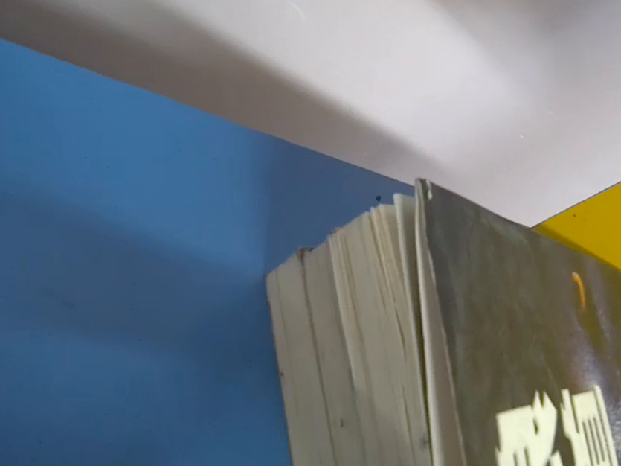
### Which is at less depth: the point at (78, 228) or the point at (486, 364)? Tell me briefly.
It looks like the point at (486, 364) is nearer.

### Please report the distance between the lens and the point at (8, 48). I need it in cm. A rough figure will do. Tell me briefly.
14 cm, roughly.

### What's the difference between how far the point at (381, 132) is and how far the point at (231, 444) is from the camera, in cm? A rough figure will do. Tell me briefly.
It's 26 cm deeper.

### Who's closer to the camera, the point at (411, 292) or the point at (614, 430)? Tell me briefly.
The point at (411, 292) is the nearer one.

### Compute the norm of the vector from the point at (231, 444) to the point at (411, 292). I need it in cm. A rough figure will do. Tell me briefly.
About 6 cm.

